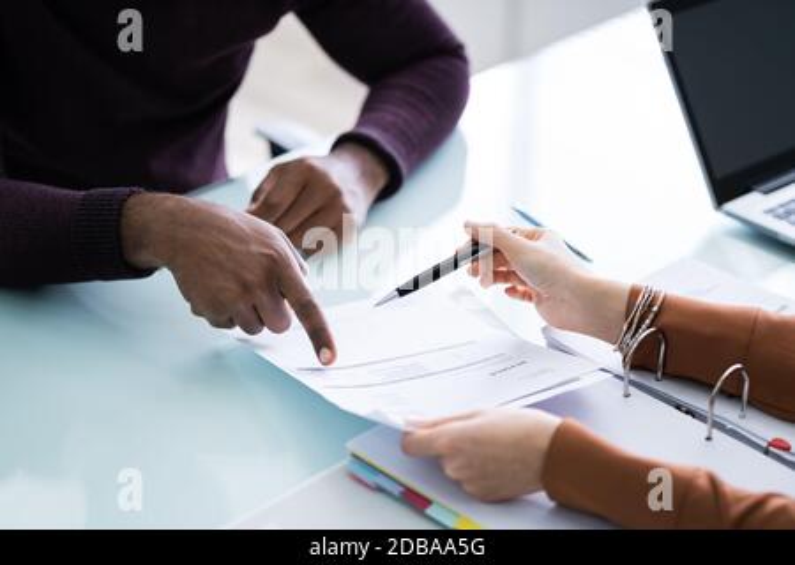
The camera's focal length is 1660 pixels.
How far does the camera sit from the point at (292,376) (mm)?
Around 1245mm.
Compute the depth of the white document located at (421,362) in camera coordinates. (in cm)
I'd estimate 123.9cm.
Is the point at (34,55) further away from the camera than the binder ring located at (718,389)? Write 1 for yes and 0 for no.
1
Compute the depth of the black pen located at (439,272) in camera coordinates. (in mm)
I'd say 1330mm.
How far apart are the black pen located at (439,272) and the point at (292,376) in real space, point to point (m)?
0.161m or so.
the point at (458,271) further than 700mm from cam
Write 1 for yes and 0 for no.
1
